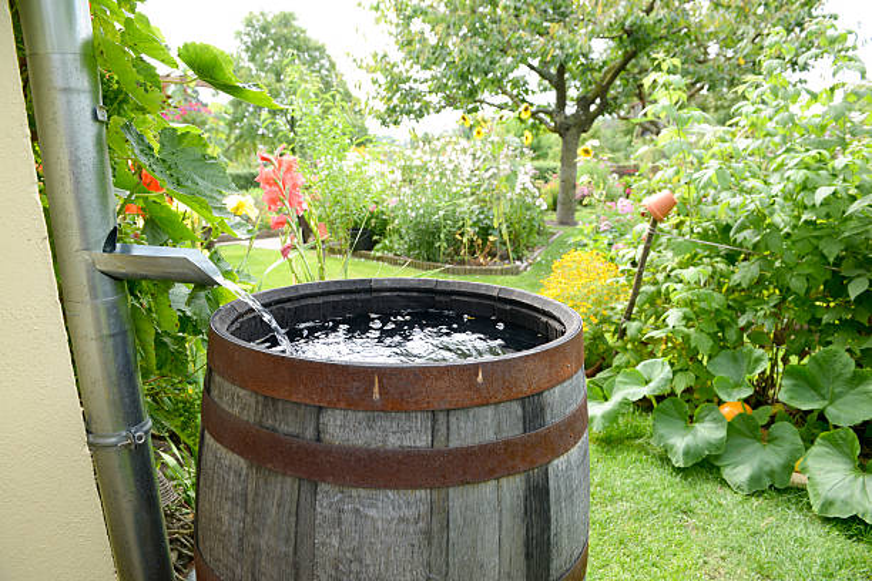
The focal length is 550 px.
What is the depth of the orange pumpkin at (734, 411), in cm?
245.7
